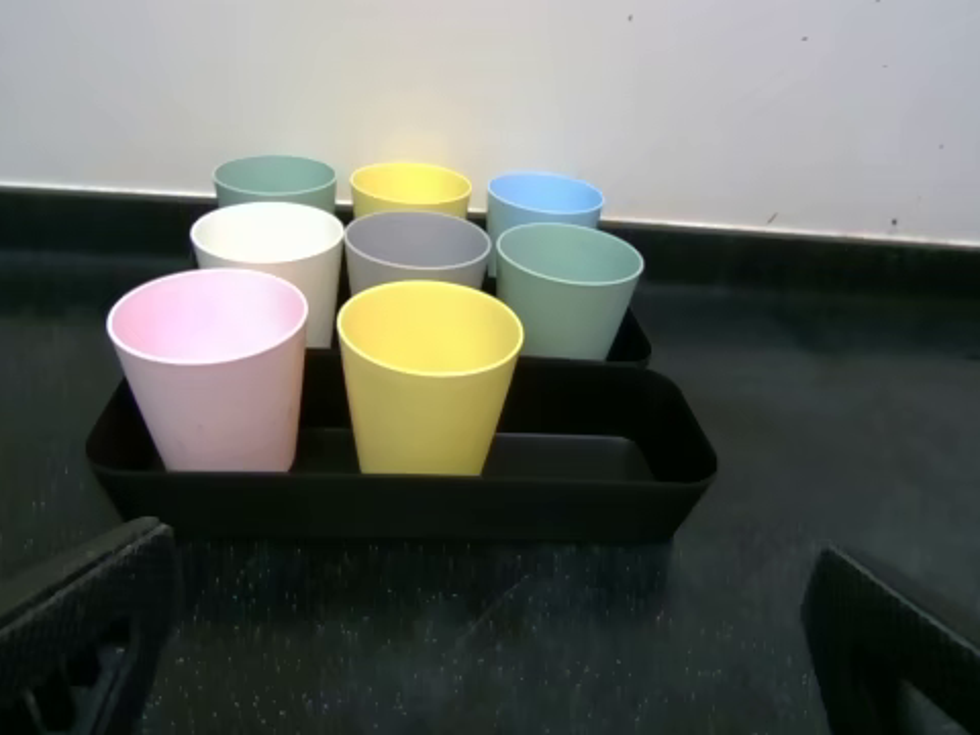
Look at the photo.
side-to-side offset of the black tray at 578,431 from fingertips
0.049 metres to the right

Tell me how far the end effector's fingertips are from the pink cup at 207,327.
roughly 0.227 metres

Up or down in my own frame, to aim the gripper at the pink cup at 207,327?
down

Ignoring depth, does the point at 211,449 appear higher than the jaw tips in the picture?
yes

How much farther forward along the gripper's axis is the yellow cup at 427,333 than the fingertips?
roughly 0.205 metres

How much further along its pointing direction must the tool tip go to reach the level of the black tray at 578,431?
roughly 0.232 metres

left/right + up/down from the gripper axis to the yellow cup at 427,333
0.027 metres to the left, 0.046 metres down

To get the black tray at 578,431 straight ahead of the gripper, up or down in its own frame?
down

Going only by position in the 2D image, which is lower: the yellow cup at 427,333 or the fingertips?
the fingertips

